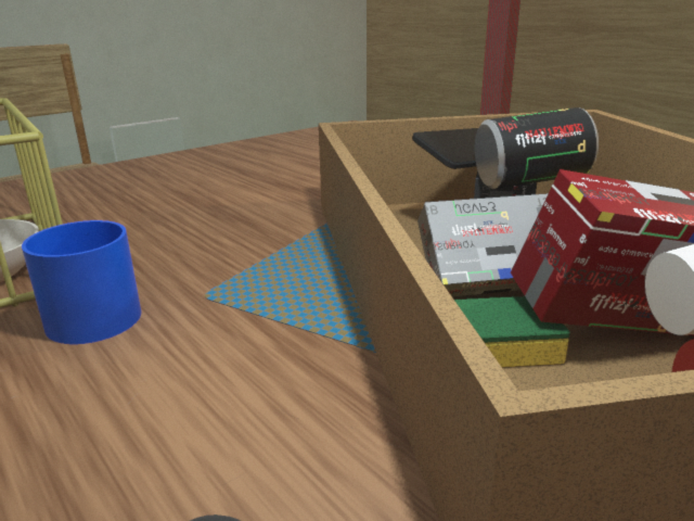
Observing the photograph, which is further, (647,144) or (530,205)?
(647,144)

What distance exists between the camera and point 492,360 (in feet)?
0.837

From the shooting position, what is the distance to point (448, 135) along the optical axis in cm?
69.0

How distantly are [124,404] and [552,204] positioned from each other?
0.356m

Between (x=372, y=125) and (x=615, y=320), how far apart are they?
1.387 ft

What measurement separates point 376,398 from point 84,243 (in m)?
0.320

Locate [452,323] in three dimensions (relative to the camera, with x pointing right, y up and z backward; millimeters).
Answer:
(53, -32, -285)

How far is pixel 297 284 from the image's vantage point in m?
0.590

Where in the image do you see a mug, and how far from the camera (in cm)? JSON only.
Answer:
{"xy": [82, 281], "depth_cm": 47.5}

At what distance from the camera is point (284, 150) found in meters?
1.132

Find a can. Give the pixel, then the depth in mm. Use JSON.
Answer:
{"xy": [535, 147], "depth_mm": 582}

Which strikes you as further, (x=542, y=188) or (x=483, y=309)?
(x=542, y=188)

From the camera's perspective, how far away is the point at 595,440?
235 mm

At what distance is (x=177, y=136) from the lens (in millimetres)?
2786

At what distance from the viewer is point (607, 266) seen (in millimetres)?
416

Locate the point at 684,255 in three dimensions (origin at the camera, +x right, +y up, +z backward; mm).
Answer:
(200, 3, -339)

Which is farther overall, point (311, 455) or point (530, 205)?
point (530, 205)

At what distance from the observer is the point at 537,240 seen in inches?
17.90

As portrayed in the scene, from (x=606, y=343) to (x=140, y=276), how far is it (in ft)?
1.527
